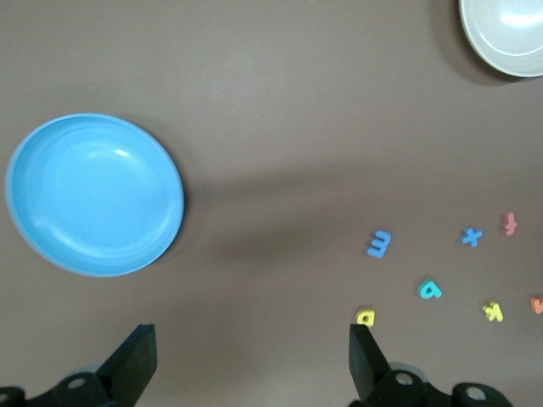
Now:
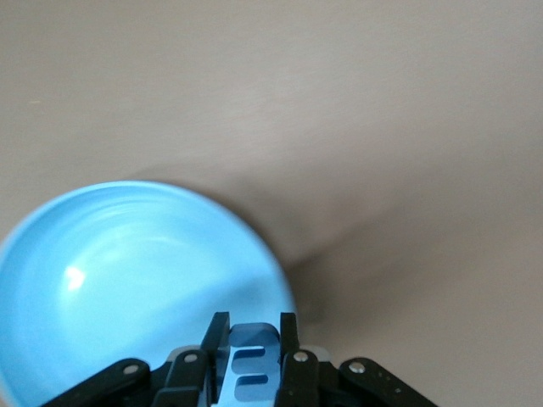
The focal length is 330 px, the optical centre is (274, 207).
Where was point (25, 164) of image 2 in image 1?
[60, 90]
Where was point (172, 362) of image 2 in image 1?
on the gripper
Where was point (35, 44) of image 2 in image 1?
[86, 27]
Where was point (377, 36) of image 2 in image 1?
[270, 89]
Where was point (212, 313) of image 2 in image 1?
[144, 203]
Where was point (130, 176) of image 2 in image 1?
[119, 117]
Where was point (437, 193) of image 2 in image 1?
[277, 177]
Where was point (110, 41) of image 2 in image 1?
[130, 41]
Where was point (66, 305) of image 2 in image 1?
[62, 175]
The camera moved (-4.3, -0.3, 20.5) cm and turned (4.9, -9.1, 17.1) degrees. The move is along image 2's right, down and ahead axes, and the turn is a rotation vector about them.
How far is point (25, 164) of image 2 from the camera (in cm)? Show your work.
Same point in image 1: (60, 90)
Lens distortion: small
Without the rotation = (60, 90) rotated by (-4.9, 9.1, -17.1) degrees = (113, 182)
Parallax in x = 113 - 25 = 88 px
Pixels from centre = 113 - 274 = -161 px
Depth = (focal length * move right - pixels from centre * move ahead) / parallax = (330 * (-4.3) - (-161) * 20.5) / 88 = (-1419 - (-3300.5)) / 88 = 1881.5 / 88 = 21.4 cm
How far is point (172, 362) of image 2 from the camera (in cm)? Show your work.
Same point in image 1: it moves with the camera, so can't triangulate
Estimated depth ≈ 11.8 cm
